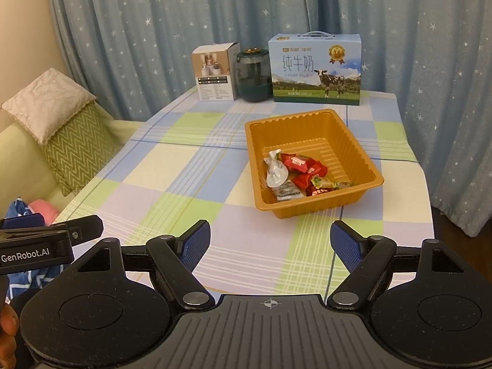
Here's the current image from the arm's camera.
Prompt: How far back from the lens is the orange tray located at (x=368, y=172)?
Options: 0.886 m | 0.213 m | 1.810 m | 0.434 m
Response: 0.434 m

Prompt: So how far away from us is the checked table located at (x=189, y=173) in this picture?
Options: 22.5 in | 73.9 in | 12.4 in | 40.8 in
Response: 22.5 in

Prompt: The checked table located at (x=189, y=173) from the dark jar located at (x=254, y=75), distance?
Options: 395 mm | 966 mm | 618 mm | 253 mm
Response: 395 mm

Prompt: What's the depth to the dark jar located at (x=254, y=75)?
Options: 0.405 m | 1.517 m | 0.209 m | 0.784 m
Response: 0.784 m

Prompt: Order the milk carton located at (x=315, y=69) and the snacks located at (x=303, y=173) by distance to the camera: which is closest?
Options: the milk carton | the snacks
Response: the snacks

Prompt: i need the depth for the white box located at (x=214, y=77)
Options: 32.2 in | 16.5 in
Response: 32.2 in

